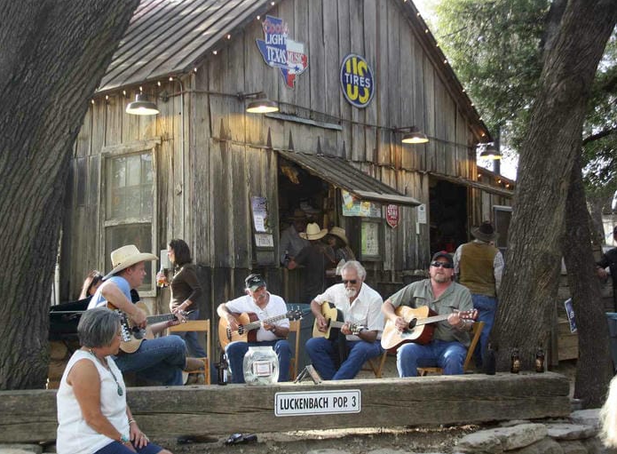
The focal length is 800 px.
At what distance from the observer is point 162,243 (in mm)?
10437

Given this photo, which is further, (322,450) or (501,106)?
(501,106)

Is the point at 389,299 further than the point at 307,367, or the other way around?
the point at 389,299

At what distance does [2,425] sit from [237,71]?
21.5ft

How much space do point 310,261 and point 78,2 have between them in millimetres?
6313

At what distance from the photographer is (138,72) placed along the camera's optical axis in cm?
1053

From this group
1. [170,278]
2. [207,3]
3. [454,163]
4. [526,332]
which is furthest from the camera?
[454,163]

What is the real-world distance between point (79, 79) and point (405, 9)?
9.44m

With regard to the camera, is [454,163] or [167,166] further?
[454,163]

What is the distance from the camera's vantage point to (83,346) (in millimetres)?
4804

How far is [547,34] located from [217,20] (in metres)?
4.43

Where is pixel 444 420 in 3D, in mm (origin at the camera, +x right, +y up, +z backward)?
(1108, -1579, -6529)

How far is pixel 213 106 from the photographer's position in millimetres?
10475

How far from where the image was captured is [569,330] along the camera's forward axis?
459 inches

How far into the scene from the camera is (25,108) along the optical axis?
5.64m

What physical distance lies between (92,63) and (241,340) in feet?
10.7

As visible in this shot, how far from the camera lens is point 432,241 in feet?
50.7

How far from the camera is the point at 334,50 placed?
500 inches

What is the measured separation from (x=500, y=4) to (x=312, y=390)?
1269 centimetres

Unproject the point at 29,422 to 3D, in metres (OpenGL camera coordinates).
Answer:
(-1.92, -1.34, -5.50)

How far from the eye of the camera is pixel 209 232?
1026cm

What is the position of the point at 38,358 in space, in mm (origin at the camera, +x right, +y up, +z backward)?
(-1934, -942, -5734)

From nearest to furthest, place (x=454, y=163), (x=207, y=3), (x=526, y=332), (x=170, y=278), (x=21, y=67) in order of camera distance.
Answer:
(x=21, y=67) < (x=526, y=332) < (x=170, y=278) < (x=207, y=3) < (x=454, y=163)
